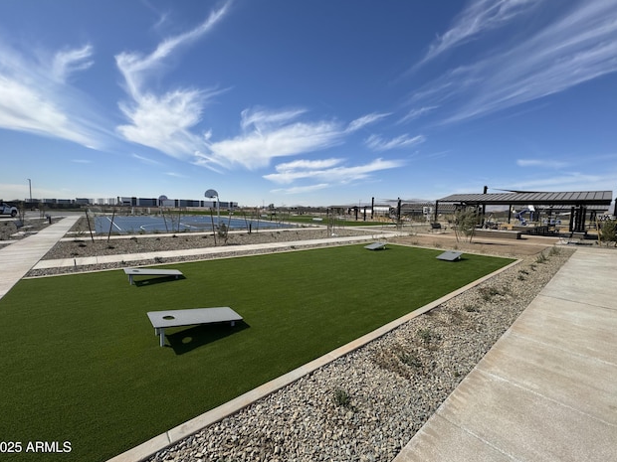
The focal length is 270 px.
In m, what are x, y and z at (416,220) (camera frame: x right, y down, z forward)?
(19.20, -1.87, 47.20)

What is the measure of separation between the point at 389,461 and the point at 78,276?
10415 mm

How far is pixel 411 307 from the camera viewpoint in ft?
21.5

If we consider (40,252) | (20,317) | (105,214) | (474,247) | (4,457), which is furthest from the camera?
(105,214)

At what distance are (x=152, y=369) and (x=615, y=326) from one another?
28.8 feet

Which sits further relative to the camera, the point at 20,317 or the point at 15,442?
the point at 20,317

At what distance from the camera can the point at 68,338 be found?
15.6 feet

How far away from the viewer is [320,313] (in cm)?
608

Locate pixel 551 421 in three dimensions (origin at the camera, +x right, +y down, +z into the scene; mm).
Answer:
(2712, 2134, 2954)

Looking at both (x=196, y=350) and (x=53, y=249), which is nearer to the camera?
(x=196, y=350)

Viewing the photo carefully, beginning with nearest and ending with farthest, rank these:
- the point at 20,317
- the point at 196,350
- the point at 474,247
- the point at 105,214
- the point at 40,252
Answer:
1. the point at 196,350
2. the point at 20,317
3. the point at 40,252
4. the point at 474,247
5. the point at 105,214

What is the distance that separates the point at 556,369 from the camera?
13.0 feet

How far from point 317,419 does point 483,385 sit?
7.66ft

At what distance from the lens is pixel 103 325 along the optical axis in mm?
5290

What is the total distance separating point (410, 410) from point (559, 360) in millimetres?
2998

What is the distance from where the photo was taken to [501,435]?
108 inches

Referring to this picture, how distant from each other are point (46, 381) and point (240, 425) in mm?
2855

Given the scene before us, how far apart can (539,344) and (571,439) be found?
2491 millimetres

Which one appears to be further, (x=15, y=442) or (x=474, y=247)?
(x=474, y=247)

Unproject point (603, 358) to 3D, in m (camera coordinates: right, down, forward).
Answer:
(4.80, 2.08, 4.31)

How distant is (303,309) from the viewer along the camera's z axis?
6.29 metres

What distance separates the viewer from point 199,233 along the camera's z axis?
22.0 m

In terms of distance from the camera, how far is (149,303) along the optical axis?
6.48 meters
